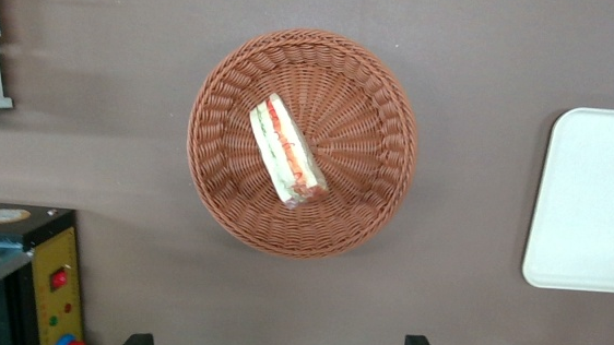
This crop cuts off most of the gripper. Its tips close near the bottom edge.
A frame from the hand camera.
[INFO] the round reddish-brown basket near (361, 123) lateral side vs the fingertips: right
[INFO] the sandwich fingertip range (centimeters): 35.7
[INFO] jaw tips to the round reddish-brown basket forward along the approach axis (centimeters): 43.1
